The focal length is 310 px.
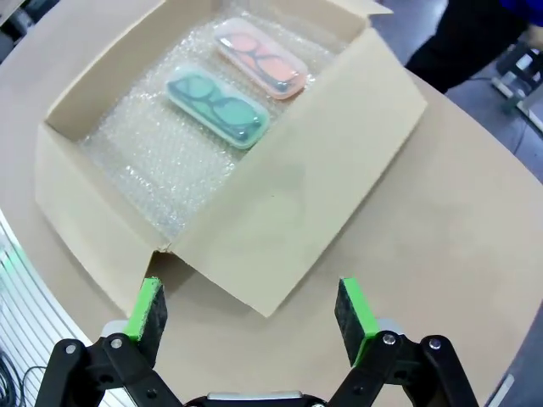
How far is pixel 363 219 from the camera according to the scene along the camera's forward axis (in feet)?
1.20

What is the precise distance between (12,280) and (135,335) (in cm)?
67.6

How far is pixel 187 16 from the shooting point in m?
0.39

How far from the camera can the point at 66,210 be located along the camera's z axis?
31.0cm

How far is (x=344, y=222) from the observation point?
0.33 m

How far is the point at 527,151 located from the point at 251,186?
1.80 m

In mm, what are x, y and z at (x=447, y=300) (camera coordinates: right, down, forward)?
(224, 116, 335)

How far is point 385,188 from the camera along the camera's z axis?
371mm

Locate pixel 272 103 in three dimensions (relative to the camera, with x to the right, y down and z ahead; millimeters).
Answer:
(1, -140, 387)

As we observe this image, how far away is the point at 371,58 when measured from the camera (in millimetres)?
315

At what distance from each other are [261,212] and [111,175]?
0.729 feet

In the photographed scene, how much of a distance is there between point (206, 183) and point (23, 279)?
0.50 meters

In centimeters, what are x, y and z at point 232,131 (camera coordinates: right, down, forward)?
(-4.8, -9.4, 36.4)

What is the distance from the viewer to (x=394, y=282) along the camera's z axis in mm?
345

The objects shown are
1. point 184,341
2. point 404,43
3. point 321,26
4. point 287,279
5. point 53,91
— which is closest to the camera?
point 287,279

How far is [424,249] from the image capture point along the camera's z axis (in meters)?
0.35

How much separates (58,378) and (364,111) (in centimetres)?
34.3

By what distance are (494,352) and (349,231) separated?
0.28 m

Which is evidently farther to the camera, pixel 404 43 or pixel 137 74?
pixel 404 43

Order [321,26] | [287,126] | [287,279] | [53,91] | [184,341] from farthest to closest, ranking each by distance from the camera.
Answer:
[53,91] > [321,26] > [184,341] > [287,279] > [287,126]

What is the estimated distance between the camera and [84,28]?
1.562ft

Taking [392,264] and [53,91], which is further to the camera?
[53,91]
